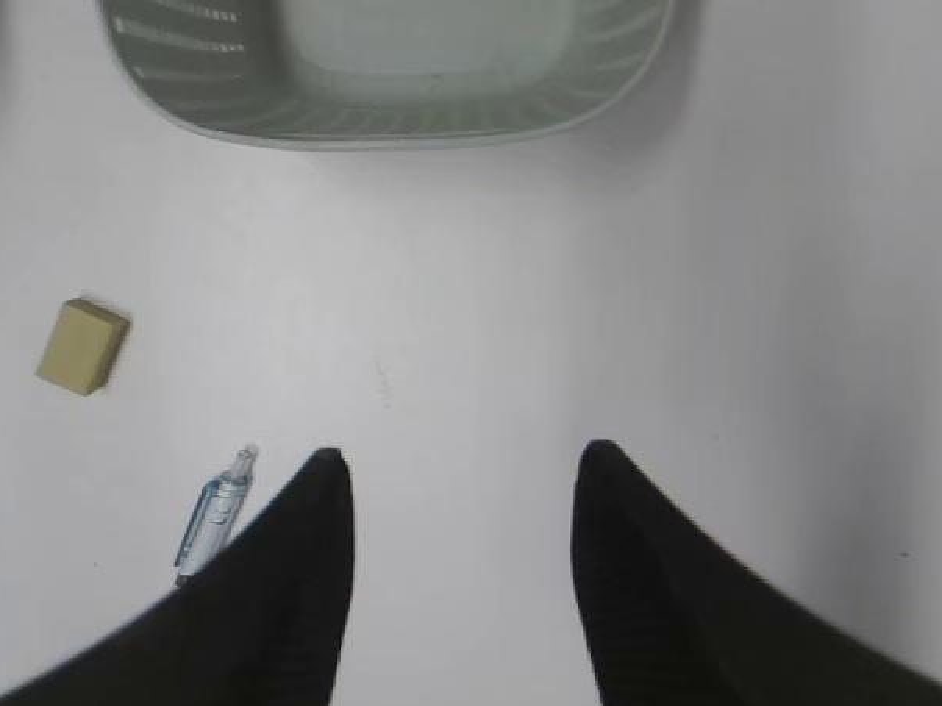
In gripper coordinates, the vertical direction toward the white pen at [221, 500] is down.
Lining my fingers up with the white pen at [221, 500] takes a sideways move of 95 millimeters left.
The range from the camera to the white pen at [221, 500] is 307 millimeters.
